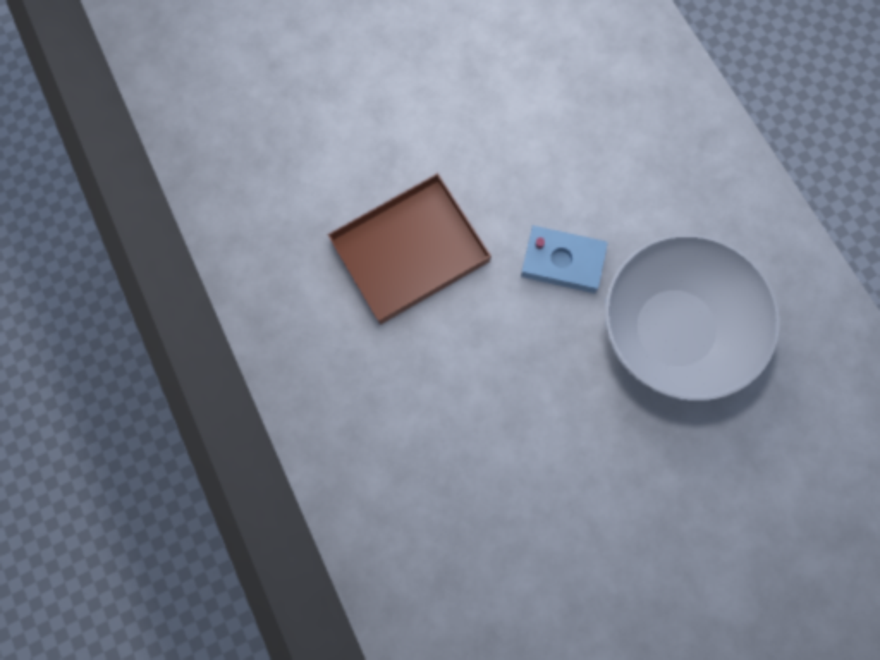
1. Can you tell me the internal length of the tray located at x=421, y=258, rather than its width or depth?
20.2 cm
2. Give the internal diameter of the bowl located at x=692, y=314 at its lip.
24.2 cm
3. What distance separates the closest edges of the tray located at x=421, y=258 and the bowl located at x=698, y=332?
19.2 cm
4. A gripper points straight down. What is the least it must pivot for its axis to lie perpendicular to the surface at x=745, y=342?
46°
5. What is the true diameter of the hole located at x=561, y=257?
3.5 cm
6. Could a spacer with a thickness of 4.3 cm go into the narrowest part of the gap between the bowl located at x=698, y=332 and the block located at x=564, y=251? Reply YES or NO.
NO
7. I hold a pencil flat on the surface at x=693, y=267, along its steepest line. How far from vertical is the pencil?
46°
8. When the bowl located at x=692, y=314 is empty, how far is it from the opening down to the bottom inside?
8.0 cm
